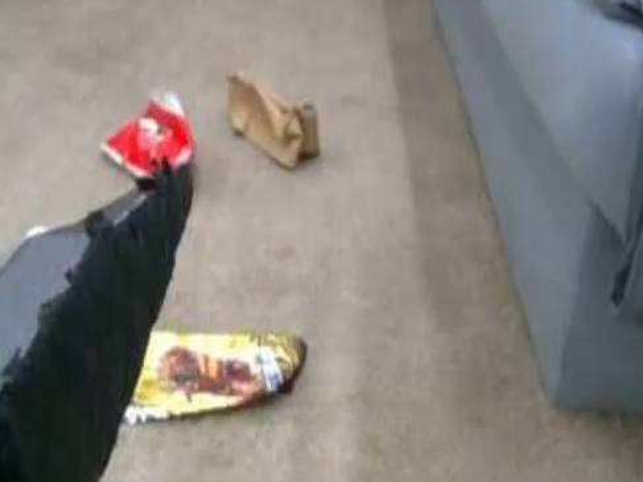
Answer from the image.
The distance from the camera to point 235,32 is 1.35 metres.
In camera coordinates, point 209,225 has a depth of 0.84 metres.
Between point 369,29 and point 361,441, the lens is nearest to point 361,441.
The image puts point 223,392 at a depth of 0.63 metres.
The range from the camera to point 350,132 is 1.05 metres.
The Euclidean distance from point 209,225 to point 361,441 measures 0.34 metres.
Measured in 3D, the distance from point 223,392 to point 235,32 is 0.84 metres.
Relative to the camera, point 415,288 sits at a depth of 0.76 metres.
